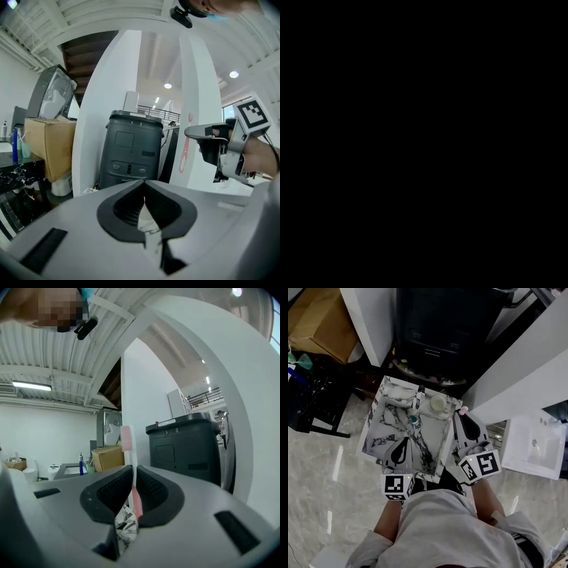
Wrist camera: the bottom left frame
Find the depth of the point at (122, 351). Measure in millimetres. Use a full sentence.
Looking through the camera, the point at (122, 351) is about 1064mm away.
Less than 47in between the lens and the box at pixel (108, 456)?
yes
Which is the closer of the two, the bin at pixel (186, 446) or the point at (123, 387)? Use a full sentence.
Of the bin at pixel (186, 446) and the point at (123, 387), the one in front from the camera's view is the bin at pixel (186, 446).
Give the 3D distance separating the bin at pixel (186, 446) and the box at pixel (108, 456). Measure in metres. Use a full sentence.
Measured in 3D, the distance from the bin at pixel (186, 446) to the box at pixel (108, 456) is 0.693m.
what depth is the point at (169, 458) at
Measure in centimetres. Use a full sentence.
Relative to the camera, the point at (169, 458) sits at a depth of 55.7cm.
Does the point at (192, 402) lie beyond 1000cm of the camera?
no
